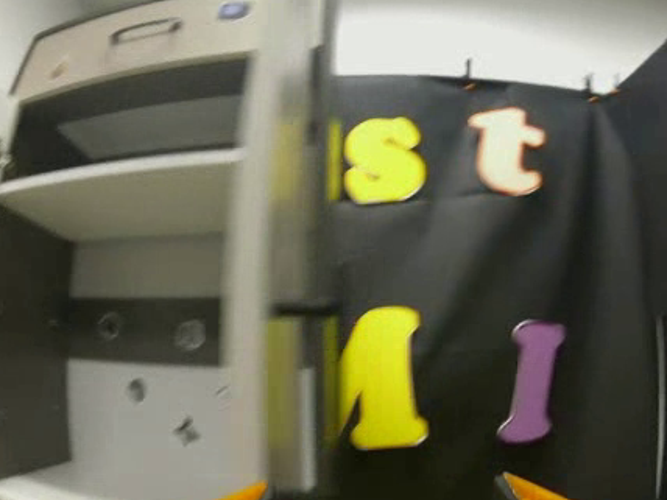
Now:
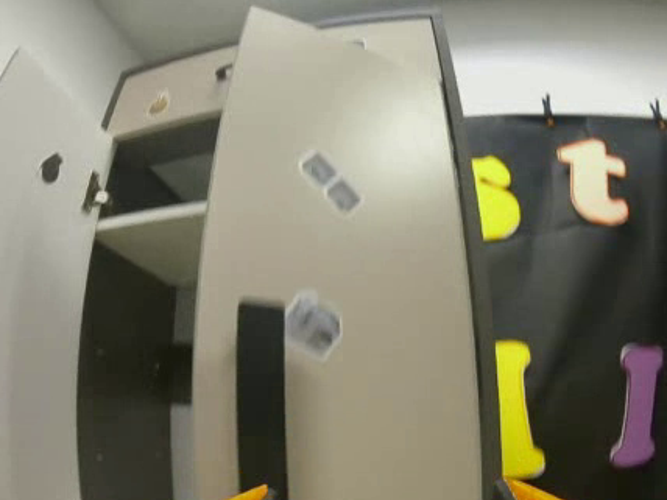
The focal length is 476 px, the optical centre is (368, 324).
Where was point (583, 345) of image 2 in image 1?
[476, 315]
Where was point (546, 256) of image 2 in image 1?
[445, 222]
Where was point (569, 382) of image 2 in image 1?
[457, 353]
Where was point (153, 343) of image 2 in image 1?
[50, 300]
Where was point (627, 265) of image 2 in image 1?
[533, 238]
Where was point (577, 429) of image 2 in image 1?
[463, 401]
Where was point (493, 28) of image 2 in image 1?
out of view
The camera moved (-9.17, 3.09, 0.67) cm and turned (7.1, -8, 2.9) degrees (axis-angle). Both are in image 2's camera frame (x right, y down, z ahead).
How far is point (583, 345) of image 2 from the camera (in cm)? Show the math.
In image 1: (476, 315)
Lens distortion: too large to triangulate
Estimated depth ≈ 89.5 cm
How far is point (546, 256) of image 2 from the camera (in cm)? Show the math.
In image 1: (445, 222)
Lens distortion: too large to triangulate
Estimated depth ≈ 93.9 cm
